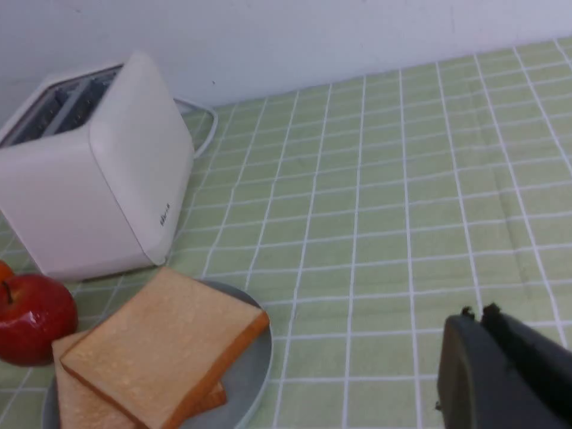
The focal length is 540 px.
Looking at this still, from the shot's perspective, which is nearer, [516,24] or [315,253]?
[315,253]

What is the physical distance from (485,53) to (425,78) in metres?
0.084

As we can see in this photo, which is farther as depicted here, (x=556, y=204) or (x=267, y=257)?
(x=267, y=257)

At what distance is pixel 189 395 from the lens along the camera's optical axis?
362 millimetres

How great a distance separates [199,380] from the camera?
0.367 m

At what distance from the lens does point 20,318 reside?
0.444m

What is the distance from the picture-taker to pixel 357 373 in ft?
1.259

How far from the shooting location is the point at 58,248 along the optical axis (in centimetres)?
48.3

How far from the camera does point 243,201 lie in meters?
0.605

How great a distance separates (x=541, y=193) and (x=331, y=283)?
0.646 ft

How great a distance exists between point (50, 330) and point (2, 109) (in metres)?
0.552

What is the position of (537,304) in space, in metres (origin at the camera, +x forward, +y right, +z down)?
(0.385, 0.175, 0.063)

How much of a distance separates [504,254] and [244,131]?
0.413 metres

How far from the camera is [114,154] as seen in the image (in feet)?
1.486

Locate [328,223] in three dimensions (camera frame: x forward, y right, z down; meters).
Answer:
(0.530, 0.042, 0.009)

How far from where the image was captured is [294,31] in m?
0.753

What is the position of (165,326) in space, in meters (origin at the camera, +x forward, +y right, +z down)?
(0.413, -0.093, 0.087)

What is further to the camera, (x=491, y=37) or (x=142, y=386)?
(x=491, y=37)

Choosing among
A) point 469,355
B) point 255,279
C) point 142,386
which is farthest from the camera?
point 255,279

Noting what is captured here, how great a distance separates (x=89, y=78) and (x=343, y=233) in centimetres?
32.8

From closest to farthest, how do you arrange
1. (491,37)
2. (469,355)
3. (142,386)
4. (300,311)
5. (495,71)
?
(469,355)
(142,386)
(300,311)
(495,71)
(491,37)

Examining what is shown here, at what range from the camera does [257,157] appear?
674mm

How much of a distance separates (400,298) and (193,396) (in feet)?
0.574
